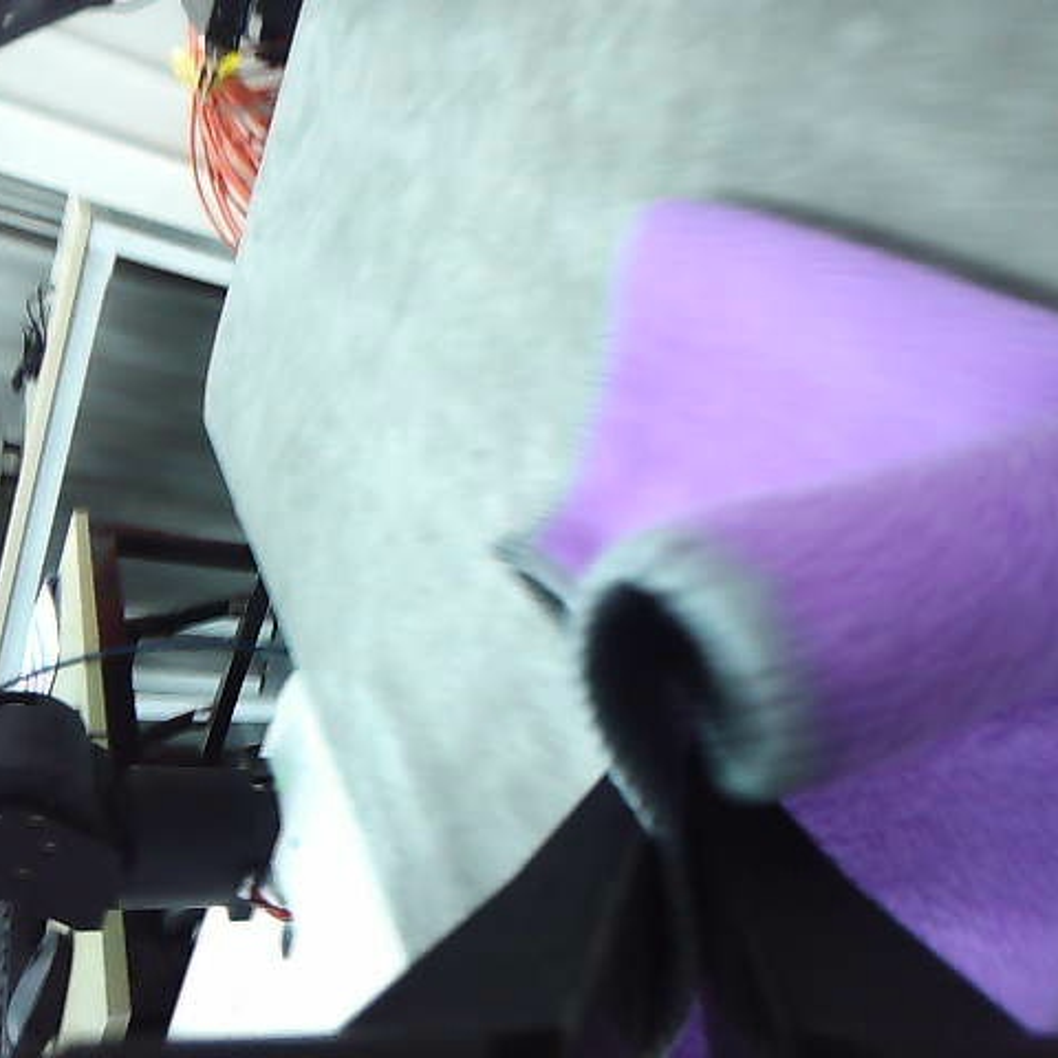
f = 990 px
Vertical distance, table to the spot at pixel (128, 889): 55 mm
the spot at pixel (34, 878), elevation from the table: 92 mm
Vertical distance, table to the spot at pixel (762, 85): 0 mm
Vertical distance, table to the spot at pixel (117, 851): 64 mm
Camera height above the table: 142 mm
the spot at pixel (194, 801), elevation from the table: 34 mm
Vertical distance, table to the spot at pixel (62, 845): 85 mm
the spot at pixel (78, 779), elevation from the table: 81 mm
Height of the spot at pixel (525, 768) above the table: 0 mm
